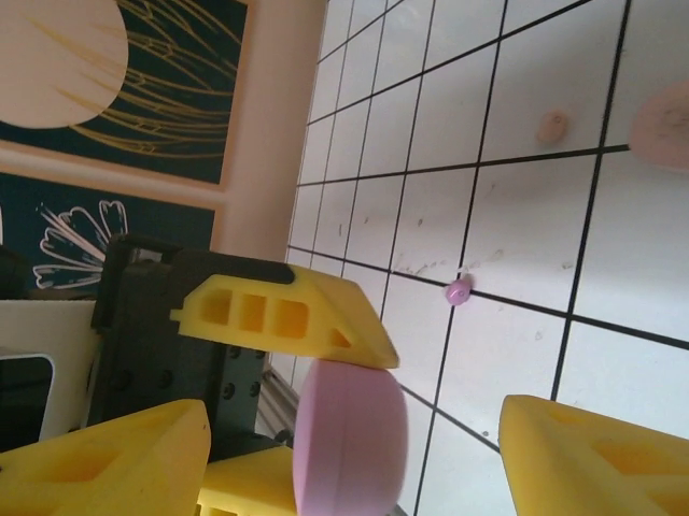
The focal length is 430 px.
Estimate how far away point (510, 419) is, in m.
0.086
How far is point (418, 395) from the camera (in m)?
0.367
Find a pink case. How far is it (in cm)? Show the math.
Position in the image: (350, 432)
Edge pixels: (295, 437), (406, 444)
Span in pixels = sqrt((406 - 295)**2 + (444 - 437)**2) = 111 px
True span ~ 2.7 cm
Distance = focal length * true span / span in pixels = 430 * 2.7 / 111 = 10.5 cm
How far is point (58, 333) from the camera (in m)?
0.131
